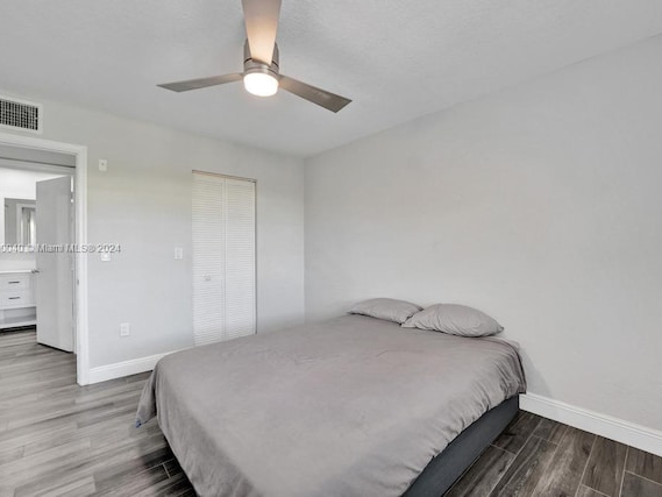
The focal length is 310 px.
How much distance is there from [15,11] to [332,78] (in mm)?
1745

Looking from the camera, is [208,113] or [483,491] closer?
[483,491]

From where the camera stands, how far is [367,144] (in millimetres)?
3488

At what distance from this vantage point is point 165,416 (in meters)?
1.69

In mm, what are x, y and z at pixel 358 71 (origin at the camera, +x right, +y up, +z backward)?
(200, 1240, -2157)

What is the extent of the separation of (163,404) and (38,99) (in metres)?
2.72

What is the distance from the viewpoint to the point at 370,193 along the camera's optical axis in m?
3.47

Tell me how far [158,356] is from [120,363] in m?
0.33

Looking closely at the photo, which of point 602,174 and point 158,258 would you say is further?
point 158,258

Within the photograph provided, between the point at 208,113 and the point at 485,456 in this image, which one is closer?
the point at 485,456

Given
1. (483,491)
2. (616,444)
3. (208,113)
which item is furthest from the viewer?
(208,113)

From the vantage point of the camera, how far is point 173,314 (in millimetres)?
3352

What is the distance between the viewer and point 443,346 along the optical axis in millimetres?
2094

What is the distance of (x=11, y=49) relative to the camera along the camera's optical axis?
6.48 feet

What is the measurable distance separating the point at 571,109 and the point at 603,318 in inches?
55.8

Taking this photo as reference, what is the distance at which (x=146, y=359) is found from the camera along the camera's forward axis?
3.17 meters

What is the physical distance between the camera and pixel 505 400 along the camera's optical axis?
1.99 metres

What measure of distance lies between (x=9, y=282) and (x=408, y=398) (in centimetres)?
584

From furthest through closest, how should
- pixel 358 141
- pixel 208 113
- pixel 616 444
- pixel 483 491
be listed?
pixel 358 141, pixel 208 113, pixel 616 444, pixel 483 491

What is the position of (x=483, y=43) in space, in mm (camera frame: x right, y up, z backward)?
(931, 1246, -1845)

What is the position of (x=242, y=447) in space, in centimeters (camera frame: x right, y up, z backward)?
(-32, -72, -113)

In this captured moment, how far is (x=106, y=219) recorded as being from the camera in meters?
2.96

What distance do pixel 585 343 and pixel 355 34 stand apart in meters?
2.46
